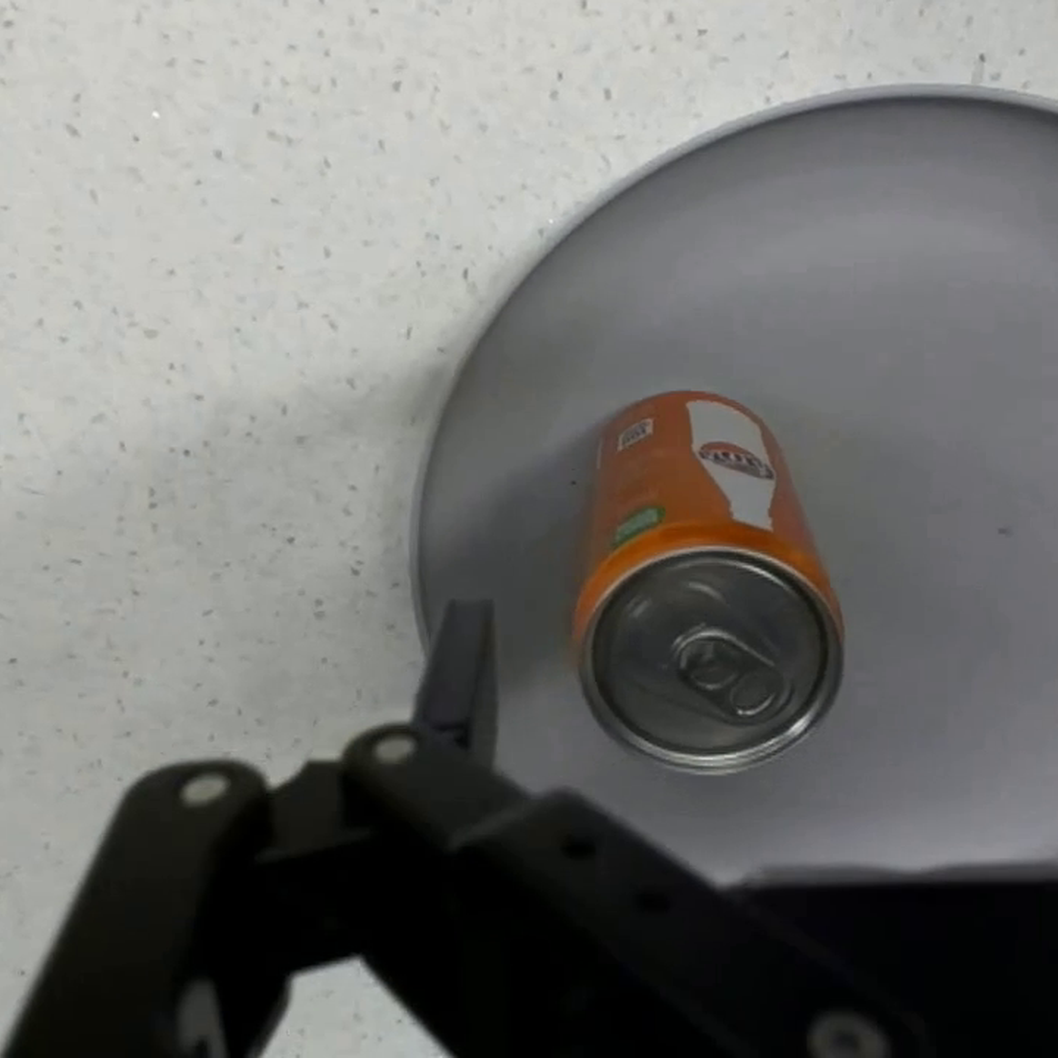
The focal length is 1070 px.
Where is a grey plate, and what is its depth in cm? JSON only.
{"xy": [927, 266], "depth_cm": 28.8}
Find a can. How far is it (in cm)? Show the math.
Position in the image: (706, 619)
Edges: (584, 581), (829, 581)
Span in pixels = 829 - 584 = 245 px
Real span ≈ 4.9 cm
Distance from the camera = focal length * real span / span in pixels = 1070 * 4.9 / 245 = 21.4 cm
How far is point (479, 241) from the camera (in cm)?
28.8
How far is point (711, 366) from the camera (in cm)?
30.0
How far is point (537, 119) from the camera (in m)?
0.28
